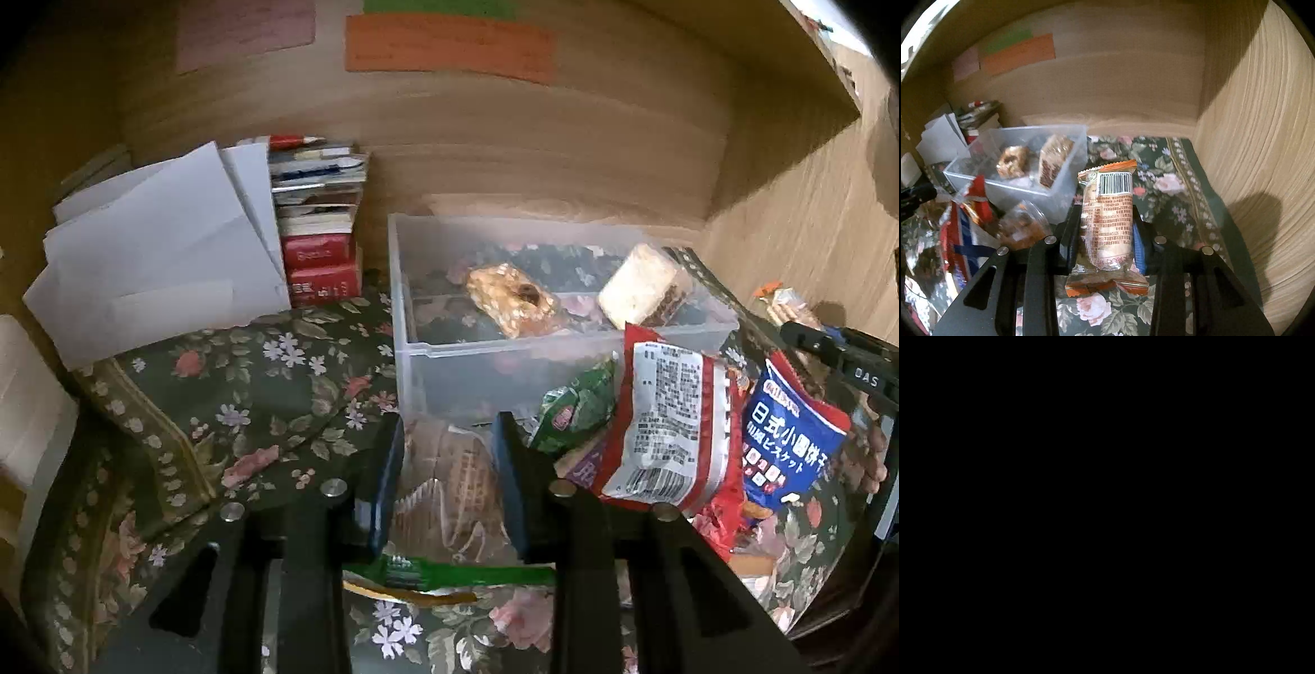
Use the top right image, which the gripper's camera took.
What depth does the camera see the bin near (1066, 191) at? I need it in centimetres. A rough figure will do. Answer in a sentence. From where the picture was taken, the bin near (1066, 191) is about 20 centimetres away.
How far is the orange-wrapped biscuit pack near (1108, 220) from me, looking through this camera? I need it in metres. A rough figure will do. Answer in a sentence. Looking through the camera, the orange-wrapped biscuit pack near (1108, 220) is about 0.09 metres away.
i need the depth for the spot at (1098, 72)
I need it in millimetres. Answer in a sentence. The distance from the camera to the spot at (1098, 72) is 281 millimetres.
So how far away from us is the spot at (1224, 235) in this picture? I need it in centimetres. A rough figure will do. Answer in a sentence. The z-distance from the camera to the spot at (1224, 235) is 16 centimetres.
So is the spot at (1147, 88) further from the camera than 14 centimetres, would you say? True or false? true
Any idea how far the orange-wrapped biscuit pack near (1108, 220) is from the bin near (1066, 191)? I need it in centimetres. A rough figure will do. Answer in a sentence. The actual distance between the orange-wrapped biscuit pack near (1108, 220) and the bin near (1066, 191) is close to 12 centimetres.
